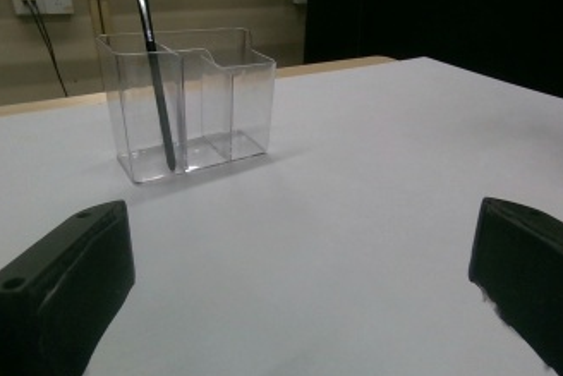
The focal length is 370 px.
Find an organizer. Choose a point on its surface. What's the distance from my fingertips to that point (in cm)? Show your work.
Where the fingertips would meet: pixel (296, 215), depth ≈ 11.4 cm
Organizer: pixel (217, 74), depth ≈ 27.9 cm
Ahead = object depth − fingertip depth = 27.9 − 11.4 = 16.5 cm
Right of the fingertips ≈ -4.6 cm
Down from the fingertips ≈ -9.4 cm
Total distance = √(ahead² + right² + down²) = √(16.5² + (-4.6)² + (-9.4)²) = 19.5 cm
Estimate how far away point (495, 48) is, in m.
1.069
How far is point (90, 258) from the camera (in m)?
0.069
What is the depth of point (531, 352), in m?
0.193
